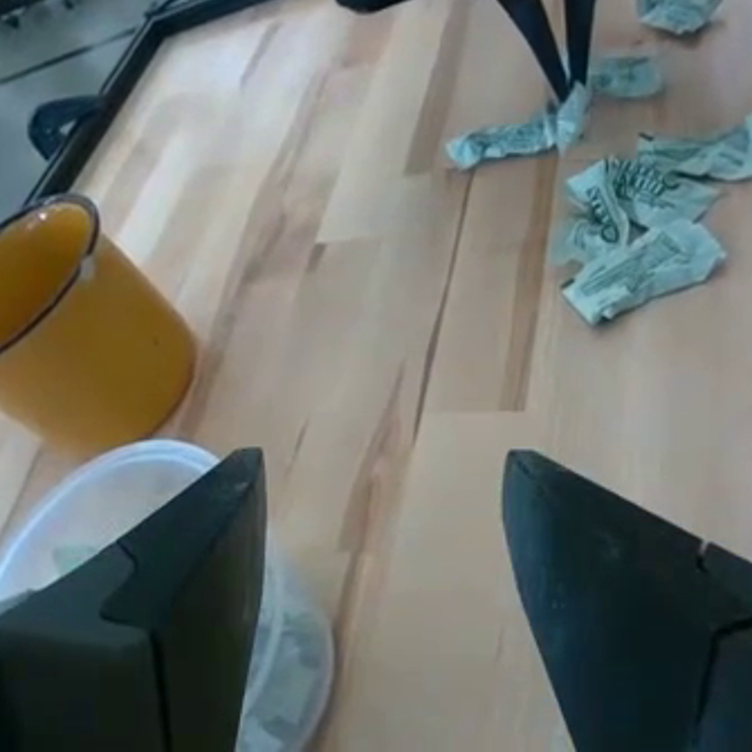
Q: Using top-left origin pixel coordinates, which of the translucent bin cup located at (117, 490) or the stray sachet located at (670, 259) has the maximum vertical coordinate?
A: the translucent bin cup
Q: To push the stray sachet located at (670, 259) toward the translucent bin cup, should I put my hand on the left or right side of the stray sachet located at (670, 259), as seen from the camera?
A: right
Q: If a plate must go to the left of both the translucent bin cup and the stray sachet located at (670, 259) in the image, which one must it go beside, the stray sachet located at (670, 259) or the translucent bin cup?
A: the translucent bin cup
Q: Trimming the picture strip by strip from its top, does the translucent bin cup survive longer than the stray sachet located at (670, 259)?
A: yes
